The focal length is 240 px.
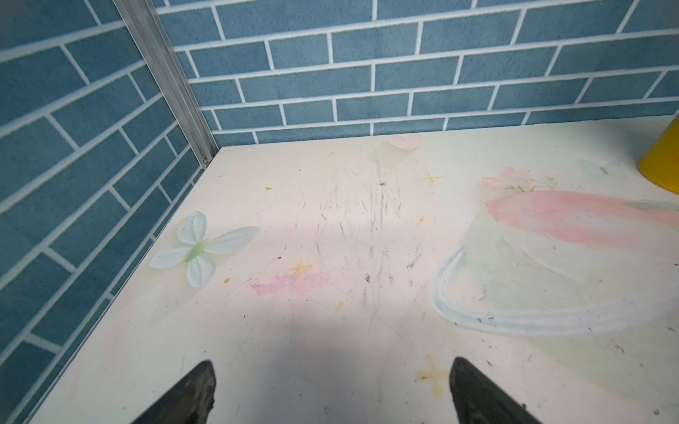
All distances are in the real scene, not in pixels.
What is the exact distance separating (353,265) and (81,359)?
0.242 metres

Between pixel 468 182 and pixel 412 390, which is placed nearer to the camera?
pixel 412 390

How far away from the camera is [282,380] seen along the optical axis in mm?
169

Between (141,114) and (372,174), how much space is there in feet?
1.097

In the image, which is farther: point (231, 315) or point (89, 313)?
point (89, 313)

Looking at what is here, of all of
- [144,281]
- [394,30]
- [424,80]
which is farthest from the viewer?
[424,80]

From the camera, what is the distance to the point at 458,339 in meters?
0.174

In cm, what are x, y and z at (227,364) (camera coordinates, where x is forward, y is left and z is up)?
(18.1, 8.0, -9.8)

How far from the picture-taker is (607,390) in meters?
0.146

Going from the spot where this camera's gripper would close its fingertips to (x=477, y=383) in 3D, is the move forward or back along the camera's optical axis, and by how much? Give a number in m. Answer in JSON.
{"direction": "back", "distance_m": 0.023}

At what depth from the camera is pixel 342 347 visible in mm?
180

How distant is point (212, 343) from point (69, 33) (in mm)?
345

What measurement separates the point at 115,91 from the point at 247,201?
20.9 cm

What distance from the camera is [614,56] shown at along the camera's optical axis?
1.032ft

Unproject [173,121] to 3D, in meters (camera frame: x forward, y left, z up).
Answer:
(0.386, 0.258, 0.161)

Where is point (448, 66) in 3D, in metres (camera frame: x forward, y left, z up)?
(0.340, -0.168, 0.215)

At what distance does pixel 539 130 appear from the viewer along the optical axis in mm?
359

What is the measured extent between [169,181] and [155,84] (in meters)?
0.135

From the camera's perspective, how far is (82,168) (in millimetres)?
264

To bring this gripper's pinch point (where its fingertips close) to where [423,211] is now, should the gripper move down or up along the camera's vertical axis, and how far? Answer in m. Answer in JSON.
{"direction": "up", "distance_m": 0.066}

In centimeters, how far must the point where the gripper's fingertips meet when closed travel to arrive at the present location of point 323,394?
8.6

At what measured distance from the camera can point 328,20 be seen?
1.048ft

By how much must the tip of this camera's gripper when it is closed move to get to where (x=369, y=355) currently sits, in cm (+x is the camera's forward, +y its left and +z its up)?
(7.8, -2.7, -3.8)

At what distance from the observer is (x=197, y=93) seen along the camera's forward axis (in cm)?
39.5

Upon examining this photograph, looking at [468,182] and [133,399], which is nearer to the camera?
[133,399]

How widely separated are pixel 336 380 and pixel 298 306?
63 millimetres

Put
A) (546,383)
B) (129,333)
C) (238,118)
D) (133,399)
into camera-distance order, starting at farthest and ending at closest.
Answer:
(238,118) > (129,333) > (133,399) > (546,383)
